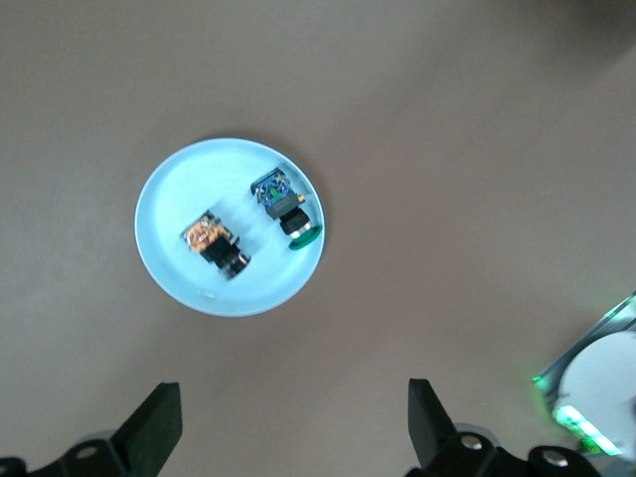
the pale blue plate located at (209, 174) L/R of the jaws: left
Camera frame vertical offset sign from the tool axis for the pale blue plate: up
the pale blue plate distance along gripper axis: 222 mm
